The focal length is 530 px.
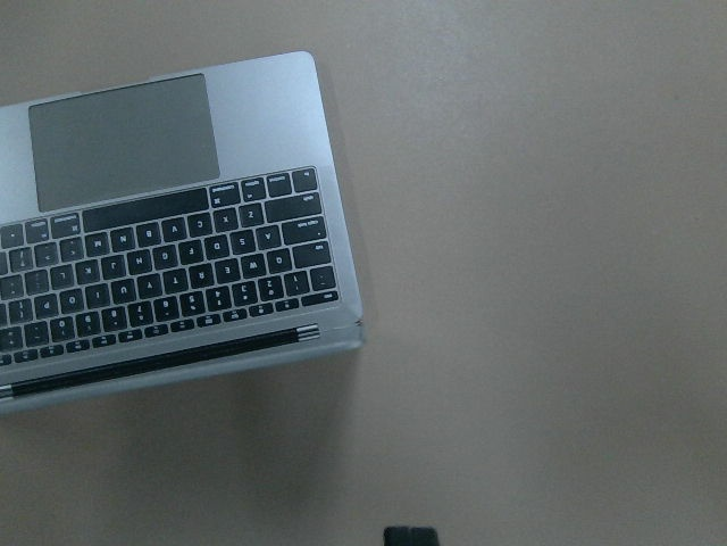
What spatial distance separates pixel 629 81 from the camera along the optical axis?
1.323 ft

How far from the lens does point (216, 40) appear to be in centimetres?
41.2

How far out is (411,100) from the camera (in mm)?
403

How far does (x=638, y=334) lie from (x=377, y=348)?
0.617 feet

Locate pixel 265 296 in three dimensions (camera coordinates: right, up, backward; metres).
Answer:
(-0.071, -0.018, -0.374)

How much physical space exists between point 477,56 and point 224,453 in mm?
350

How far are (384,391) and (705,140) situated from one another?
1.007 ft

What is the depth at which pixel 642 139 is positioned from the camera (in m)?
0.397

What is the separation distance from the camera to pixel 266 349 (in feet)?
1.212

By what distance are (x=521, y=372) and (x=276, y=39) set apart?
1.030 ft

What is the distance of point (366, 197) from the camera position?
1.289 ft

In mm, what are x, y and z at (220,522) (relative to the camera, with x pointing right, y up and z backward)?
(-99, -174, -363)

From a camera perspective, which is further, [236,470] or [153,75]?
[153,75]

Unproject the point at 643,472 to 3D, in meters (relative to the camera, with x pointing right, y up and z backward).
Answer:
(0.194, -0.140, -0.364)

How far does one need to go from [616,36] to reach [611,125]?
0.073m

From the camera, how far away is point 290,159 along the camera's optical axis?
0.388 meters

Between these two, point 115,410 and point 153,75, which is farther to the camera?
point 153,75

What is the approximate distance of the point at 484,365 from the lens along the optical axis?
0.375 m

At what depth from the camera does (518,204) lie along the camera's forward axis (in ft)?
1.284

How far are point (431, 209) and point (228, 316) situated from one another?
16.6 centimetres

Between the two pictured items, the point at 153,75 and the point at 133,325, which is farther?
the point at 153,75
